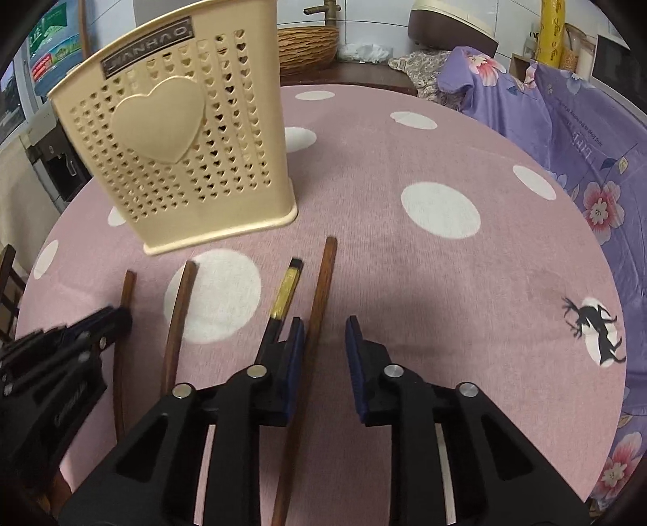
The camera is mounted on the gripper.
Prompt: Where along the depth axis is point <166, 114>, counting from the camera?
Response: Approx. 0.091 m

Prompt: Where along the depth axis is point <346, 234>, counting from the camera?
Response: Approx. 0.169 m

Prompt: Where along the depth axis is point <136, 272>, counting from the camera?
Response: Approx. 0.156 m

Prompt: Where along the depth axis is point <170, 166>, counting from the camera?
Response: Approx. 0.118 m

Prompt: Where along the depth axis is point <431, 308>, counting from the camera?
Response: Approx. 0.133 m

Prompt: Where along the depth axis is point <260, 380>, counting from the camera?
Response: Approx. 0.071 m

